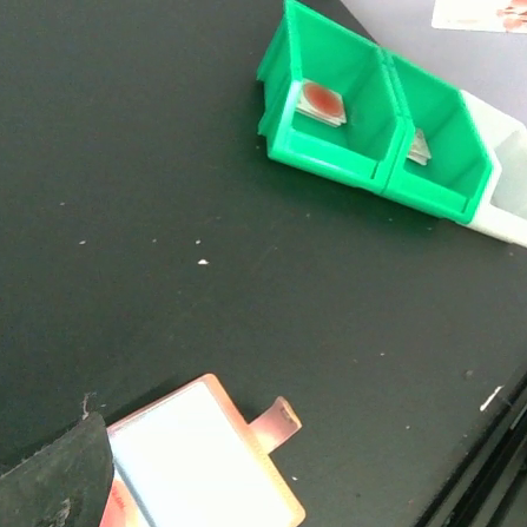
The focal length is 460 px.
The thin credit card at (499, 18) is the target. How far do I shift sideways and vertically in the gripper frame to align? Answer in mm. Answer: Right by 117 mm / up by 102 mm.
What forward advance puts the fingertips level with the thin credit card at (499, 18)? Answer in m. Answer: Approximately 0.291 m.
